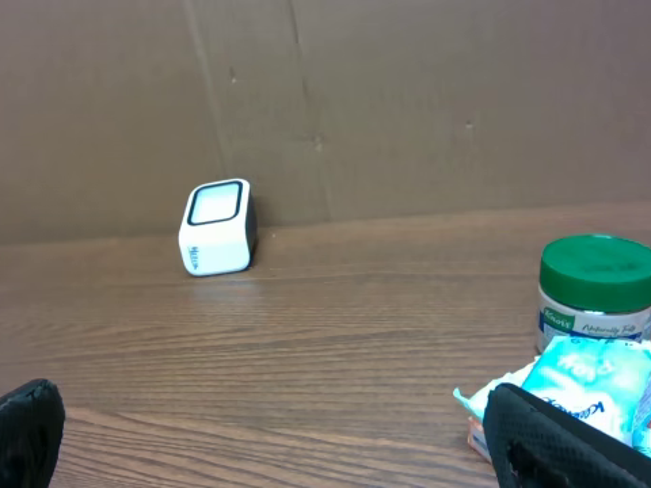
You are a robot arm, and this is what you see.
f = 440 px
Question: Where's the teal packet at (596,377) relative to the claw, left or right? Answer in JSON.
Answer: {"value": "right"}

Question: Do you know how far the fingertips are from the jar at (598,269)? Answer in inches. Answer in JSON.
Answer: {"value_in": 11.1}

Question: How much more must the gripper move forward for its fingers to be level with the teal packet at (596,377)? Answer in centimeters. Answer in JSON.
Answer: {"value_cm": 9.6}

